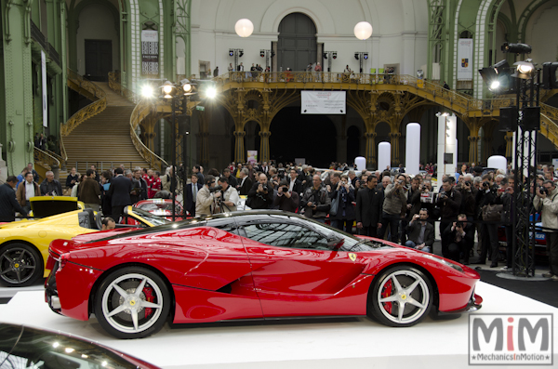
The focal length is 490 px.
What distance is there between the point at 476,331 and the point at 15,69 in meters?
17.7

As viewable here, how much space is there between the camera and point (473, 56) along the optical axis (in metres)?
32.1

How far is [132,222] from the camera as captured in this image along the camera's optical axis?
8.45m

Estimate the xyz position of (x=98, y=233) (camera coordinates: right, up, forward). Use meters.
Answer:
(-1.92, -0.52, 5.15)

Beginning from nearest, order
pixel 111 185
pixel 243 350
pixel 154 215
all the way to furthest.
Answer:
pixel 243 350
pixel 154 215
pixel 111 185

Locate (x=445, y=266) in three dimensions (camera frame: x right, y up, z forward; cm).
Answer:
(162, -80, 475)

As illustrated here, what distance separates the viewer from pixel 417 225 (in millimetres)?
8773

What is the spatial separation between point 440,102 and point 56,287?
28766 mm

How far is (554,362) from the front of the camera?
3.97 m

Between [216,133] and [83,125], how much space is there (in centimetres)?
1252

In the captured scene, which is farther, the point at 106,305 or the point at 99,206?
the point at 99,206

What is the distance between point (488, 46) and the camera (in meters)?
32.9

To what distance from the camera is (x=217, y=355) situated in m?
3.93

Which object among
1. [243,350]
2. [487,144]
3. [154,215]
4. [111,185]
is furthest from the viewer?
[487,144]

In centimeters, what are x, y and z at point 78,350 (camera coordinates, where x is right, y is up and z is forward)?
(-83, -69, 202)

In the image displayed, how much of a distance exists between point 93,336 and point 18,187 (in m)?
8.44

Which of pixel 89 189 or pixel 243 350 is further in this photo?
pixel 89 189

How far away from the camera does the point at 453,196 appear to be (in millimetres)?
9125

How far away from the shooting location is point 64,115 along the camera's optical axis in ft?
85.0

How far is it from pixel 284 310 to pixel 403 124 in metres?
36.1

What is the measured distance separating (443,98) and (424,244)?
2351cm

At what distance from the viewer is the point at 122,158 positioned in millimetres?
23234

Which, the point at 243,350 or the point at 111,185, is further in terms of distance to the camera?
the point at 111,185
